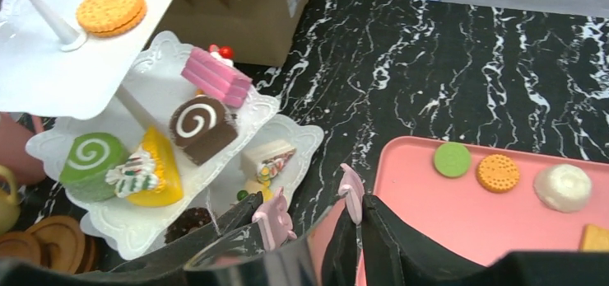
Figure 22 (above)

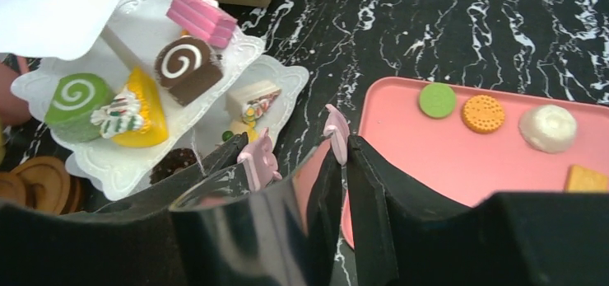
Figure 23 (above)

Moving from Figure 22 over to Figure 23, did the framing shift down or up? Down.
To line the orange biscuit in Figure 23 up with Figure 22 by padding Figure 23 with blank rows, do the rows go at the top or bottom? Top.
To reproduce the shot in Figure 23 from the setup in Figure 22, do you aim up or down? Down.
